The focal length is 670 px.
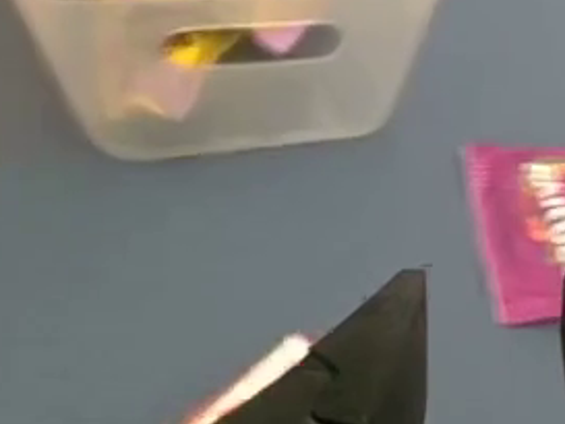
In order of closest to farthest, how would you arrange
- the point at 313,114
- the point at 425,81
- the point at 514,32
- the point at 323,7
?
the point at 323,7 → the point at 313,114 → the point at 425,81 → the point at 514,32

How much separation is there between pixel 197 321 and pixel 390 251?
7.2cm

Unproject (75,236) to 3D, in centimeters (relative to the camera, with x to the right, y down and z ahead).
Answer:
(-6.9, 0.8, 25.5)

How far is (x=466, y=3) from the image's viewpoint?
335mm

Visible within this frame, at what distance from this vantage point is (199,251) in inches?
9.92

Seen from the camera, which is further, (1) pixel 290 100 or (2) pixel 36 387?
(1) pixel 290 100

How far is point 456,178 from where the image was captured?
27.0 centimetres

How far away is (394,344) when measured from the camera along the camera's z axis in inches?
3.00

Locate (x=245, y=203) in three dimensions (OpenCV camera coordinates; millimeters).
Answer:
(-13, -3, 264)

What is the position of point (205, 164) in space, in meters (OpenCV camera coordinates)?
(-0.028, -0.019, 0.274)

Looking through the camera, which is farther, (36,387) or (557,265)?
(557,265)

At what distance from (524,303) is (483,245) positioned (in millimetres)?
28

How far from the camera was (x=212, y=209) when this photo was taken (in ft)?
0.86

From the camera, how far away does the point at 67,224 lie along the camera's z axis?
258 mm

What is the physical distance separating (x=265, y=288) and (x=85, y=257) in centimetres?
6.2

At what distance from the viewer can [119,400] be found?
0.22 m

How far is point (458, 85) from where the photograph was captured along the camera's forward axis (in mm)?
301

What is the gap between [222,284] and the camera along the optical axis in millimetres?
244

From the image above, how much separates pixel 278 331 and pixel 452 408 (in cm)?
6.3

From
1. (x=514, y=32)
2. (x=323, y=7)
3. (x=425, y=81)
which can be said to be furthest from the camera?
(x=514, y=32)

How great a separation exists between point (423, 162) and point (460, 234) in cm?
3.7
